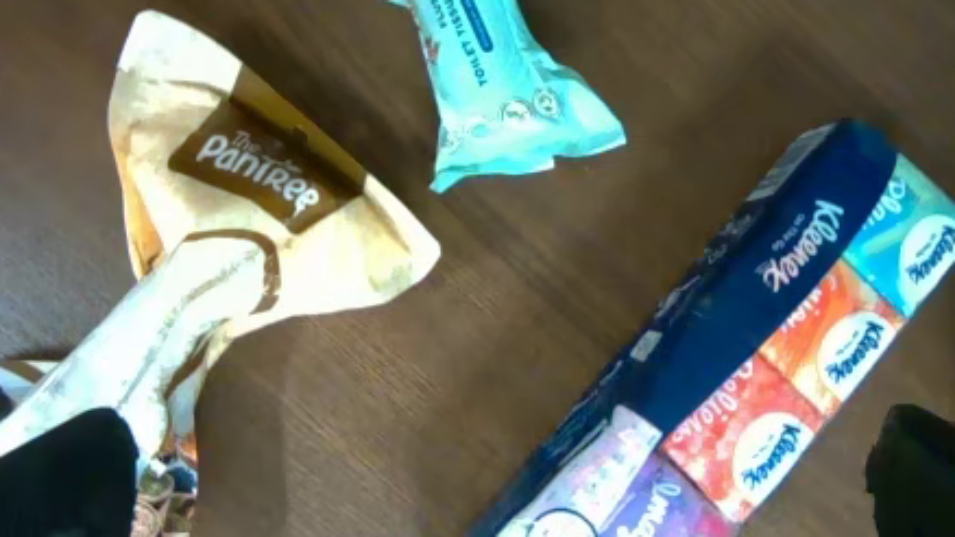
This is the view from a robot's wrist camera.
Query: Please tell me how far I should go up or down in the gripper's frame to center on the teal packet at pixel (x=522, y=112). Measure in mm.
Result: For the arm to point straight at the teal packet at pixel (x=522, y=112), its up/down shift in the gripper's frame is 22 mm down.
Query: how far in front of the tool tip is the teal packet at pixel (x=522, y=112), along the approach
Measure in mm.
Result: 199 mm forward.
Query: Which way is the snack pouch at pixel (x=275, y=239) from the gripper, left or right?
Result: Should be left.
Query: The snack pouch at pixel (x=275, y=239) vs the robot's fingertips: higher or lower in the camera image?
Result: In the camera image, the snack pouch at pixel (x=275, y=239) appears higher than the robot's fingertips.
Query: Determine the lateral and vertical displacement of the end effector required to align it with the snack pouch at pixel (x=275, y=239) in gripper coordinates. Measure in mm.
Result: The sideways and vertical offset from the gripper's axis to the snack pouch at pixel (x=275, y=239) is 97 mm left and 61 mm down.
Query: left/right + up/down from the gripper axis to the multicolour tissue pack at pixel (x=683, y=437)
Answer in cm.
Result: Aligning the claw with the multicolour tissue pack at pixel (x=683, y=437) in the gripper's frame takes 5.8 cm right and 12.7 cm down.
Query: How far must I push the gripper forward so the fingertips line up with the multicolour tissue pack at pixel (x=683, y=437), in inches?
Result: 5.1 in along the approach axis.
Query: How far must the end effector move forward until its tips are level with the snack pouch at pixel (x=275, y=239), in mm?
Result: Close to 165 mm.
